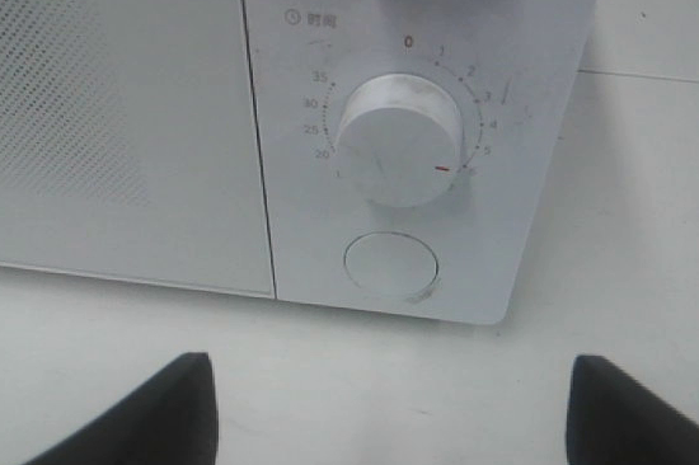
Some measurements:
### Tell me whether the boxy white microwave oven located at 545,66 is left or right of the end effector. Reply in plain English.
To grasp the boxy white microwave oven located at 545,66, the jaws have to slide right.

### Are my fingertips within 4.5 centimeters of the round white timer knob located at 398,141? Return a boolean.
False

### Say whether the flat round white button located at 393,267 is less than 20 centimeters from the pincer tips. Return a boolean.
True

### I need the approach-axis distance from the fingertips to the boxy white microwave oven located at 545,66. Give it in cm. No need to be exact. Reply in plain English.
For the fingertips to be even with the boxy white microwave oven located at 545,66, the arm must advance 8 centimeters.

